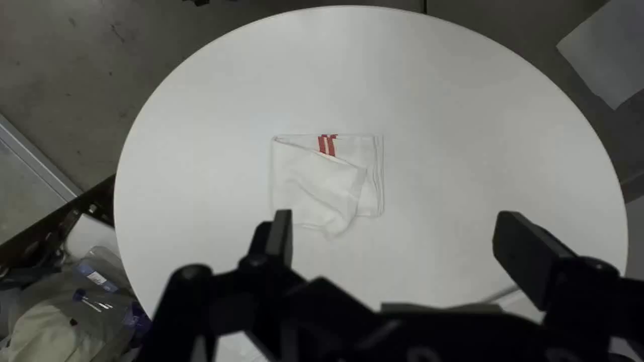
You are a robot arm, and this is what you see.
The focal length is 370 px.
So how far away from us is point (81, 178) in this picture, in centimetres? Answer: Somewhere near 157.3 cm.
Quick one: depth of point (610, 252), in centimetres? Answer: The camera is 57.1 cm from point (610, 252).
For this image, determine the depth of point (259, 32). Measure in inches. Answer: It's roughly 21.0 in from the lens.
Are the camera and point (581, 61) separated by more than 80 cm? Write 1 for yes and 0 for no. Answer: 1
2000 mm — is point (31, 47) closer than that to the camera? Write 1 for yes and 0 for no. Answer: 1
